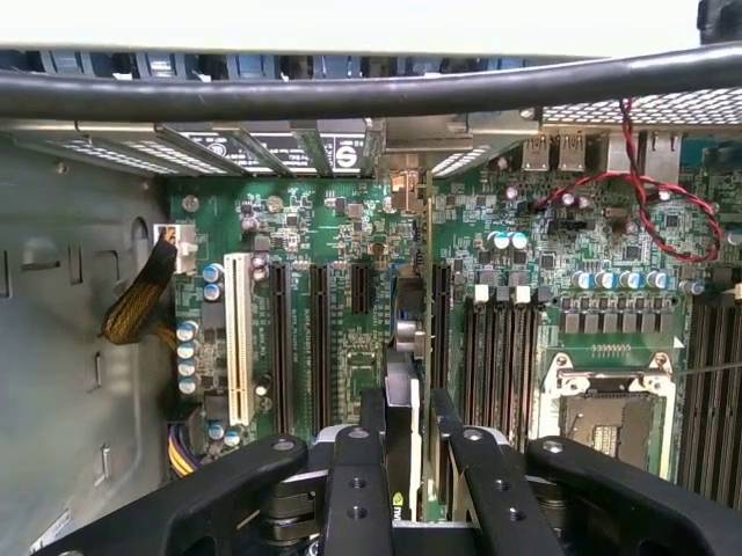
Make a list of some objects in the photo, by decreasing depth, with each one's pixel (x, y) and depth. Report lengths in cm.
- green motherboard: [567, 319], 23.5 cm
- multicolored wire bundle: [182, 461], 20.6 cm
- multicolored wire bundle: [131, 317], 16.6 cm

